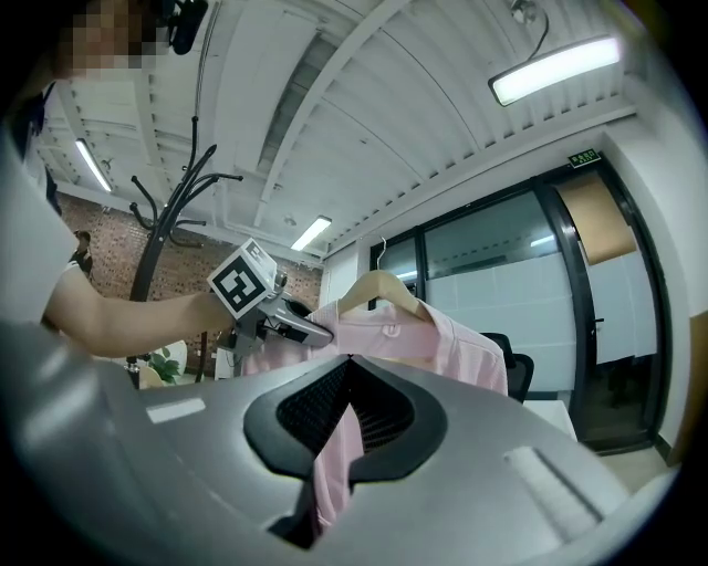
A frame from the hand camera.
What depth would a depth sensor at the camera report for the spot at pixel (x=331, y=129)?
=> Roughly 1.31 meters.
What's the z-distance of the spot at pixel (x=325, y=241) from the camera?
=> Roughly 3.47 meters.
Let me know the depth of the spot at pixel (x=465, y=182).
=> Roughly 1.48 meters.
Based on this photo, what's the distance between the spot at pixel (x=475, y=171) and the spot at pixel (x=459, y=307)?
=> Roughly 1.47 meters.
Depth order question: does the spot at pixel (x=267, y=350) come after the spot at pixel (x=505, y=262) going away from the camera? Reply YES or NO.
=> NO.
